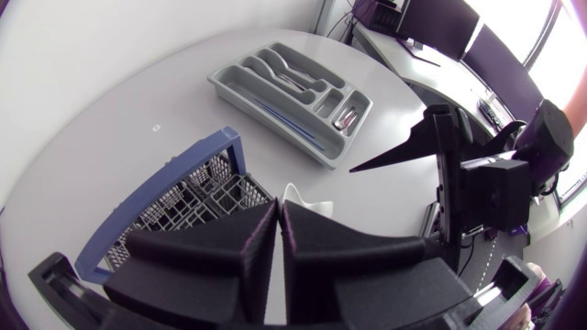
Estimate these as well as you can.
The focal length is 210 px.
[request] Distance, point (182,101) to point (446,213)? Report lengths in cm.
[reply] 54.5
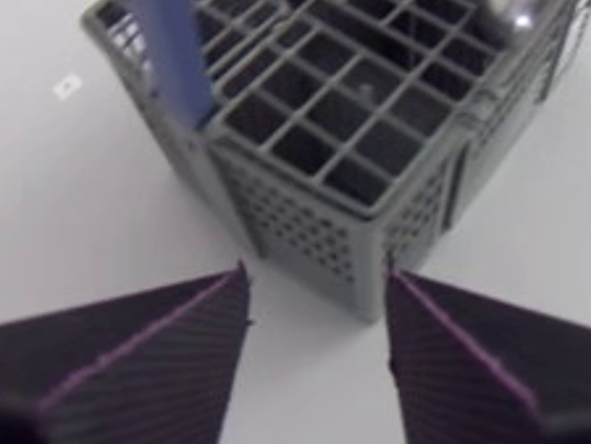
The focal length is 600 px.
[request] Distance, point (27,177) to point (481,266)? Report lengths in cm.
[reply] 26.1
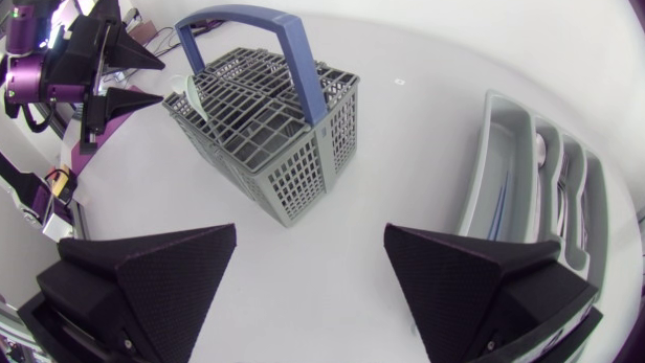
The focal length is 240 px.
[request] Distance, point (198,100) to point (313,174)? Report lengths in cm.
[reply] 13.9
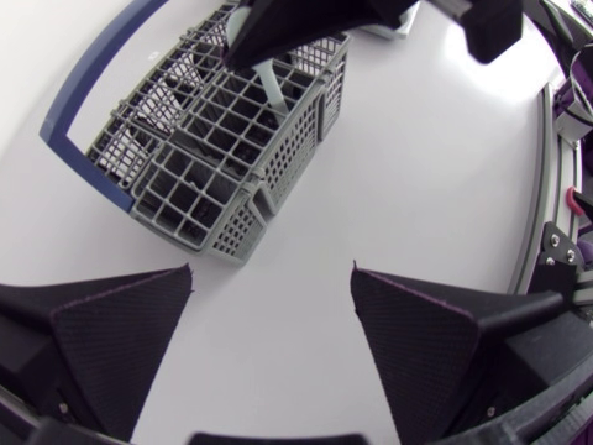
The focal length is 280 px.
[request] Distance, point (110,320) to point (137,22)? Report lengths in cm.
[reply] 13.1
